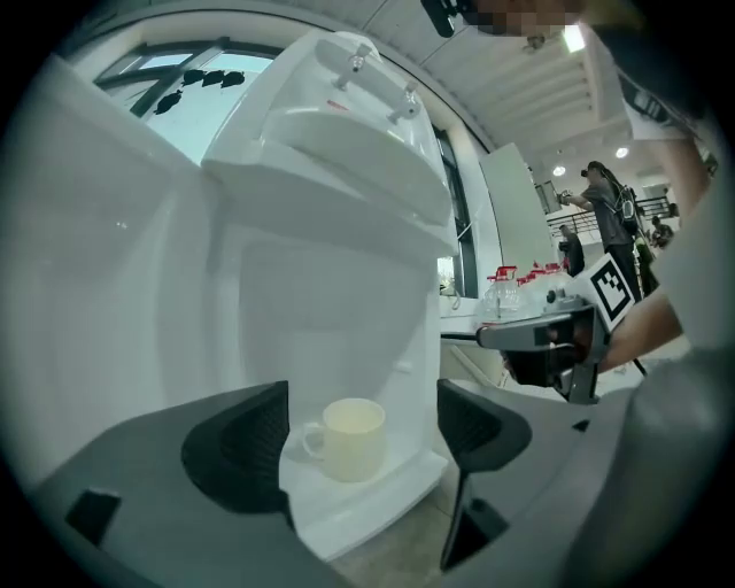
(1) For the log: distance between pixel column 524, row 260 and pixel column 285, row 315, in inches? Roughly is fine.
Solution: ~66 in.
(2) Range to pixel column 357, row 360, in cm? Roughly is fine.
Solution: ~30 cm.
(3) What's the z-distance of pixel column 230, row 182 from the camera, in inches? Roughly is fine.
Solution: ~3 in.
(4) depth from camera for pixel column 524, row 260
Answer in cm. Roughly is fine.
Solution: ~111 cm.
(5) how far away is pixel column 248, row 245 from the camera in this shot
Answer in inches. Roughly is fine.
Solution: ~4 in.
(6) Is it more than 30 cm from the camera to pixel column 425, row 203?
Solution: No.
